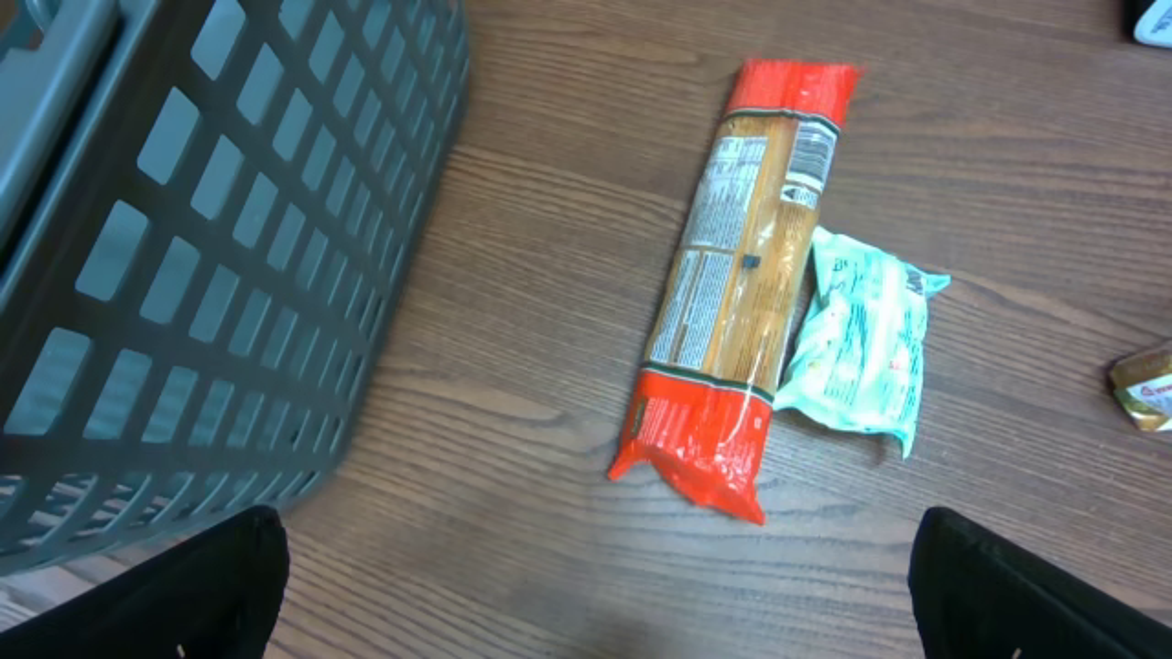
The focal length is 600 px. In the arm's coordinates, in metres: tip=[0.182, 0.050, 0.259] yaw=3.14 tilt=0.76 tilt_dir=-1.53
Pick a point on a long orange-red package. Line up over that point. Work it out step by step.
Long orange-red package: at (705, 387)
Going straight down, the gripper lands at: (604, 521)
Offset right in the picture ~ 0.057 m
Offset up in the picture ~ 0.072 m
Picture right, in the arm's axes = (cos(yaw), sin(yaw)) = (cos(3.14), sin(3.14)) = (-1.000, 0.002)
Picture up, in the arm's axes = (-sin(yaw), cos(yaw)) = (-0.002, -1.000)
Move = offset right * picture right + offset up * picture up = 0.057 * (-1.000, 0.002) + 0.072 * (-0.002, -1.000) = (-0.057, -0.072) m
Target = tip + move = (0.182, 0.050) + (-0.057, -0.072) = (0.125, -0.022) m
Length of the move = sqrt((-0.057)**2 + (-0.072)**2) = 0.092 m
Lined up to begin with (within 0.02 m)? 0.092 >= 0.02, so no
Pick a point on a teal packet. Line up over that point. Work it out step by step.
Teal packet: at (852, 383)
Going straight down, the gripper lands at: (604, 521)
Offset right in the picture ~ 0.140 m
Offset up in the picture ~ 0.075 m
Picture right, in the arm's axes = (cos(yaw), sin(yaw)) = (cos(3.14), sin(3.14)) = (-1.000, 0.002)
Picture up, in the arm's axes = (-sin(yaw), cos(yaw)) = (-0.002, -1.000)
Move = offset right * picture right + offset up * picture up = 0.140 * (-1.000, 0.002) + 0.075 * (-0.002, -1.000) = (-0.140, -0.075) m
Target = tip + move = (0.182, 0.050) + (-0.140, -0.075) = (0.042, -0.025) m
Length of the move = sqrt((-0.140)**2 + (-0.075)**2) = 0.159 m
Lined up to begin with (within 0.02 m)? 0.159 >= 0.02, so no
